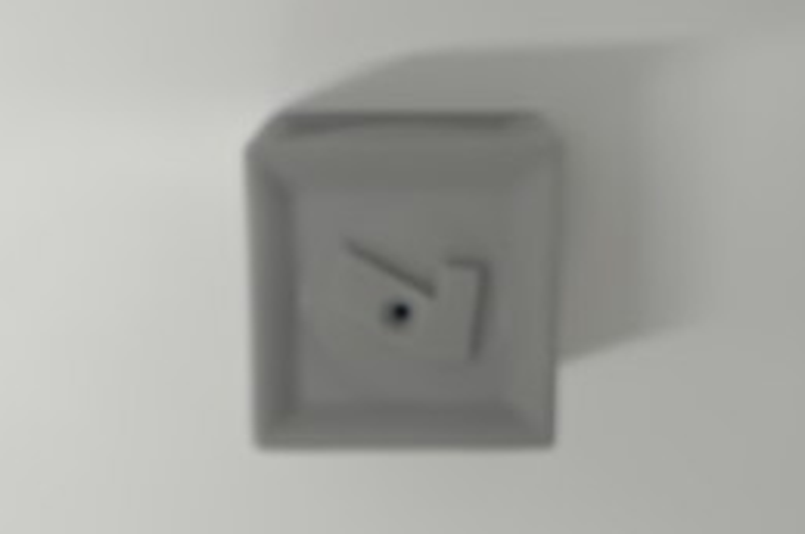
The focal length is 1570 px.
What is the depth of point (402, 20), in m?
0.310
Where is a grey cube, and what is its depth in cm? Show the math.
Pixel: (402, 225)
Opposite edges: (256, 279), (557, 279)
Apparent span = 557 − 256 = 301 px
Real span ≈ 5.2 cm
Depth = focal length × real span / apparent span = 1570 × 5.2 / 301 = 27.1 cm
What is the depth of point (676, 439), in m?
0.334
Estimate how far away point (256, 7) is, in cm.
31.0
